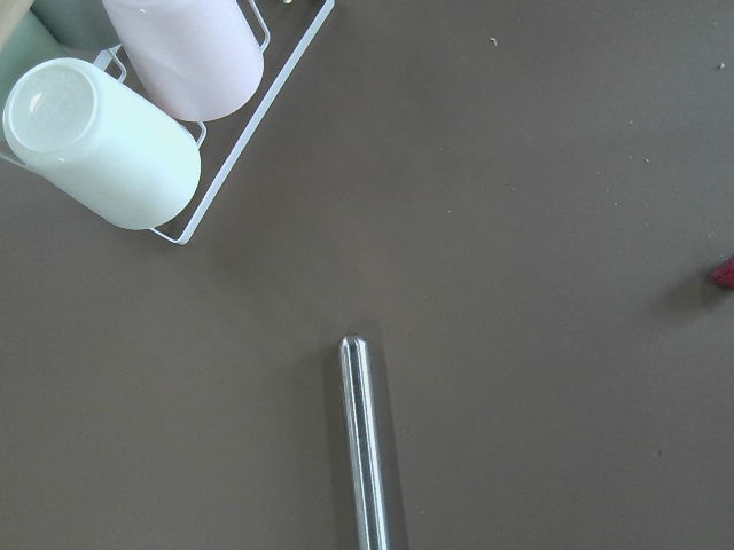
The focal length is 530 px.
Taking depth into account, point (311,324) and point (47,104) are 8.7 in apart.
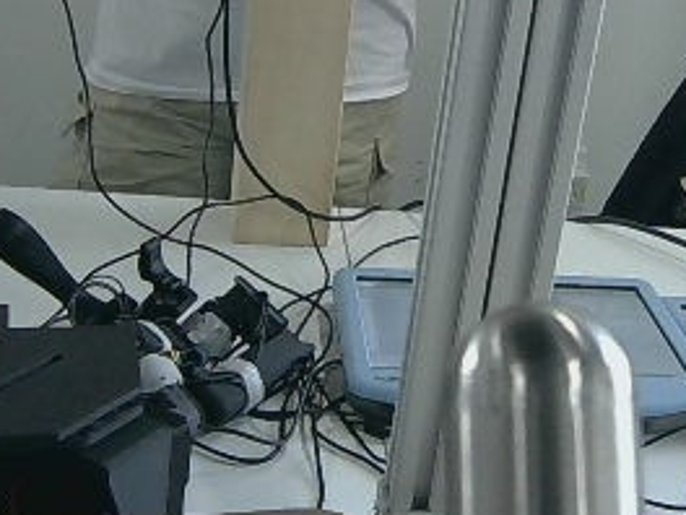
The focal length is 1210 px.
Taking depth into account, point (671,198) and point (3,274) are 47.8 in apart.
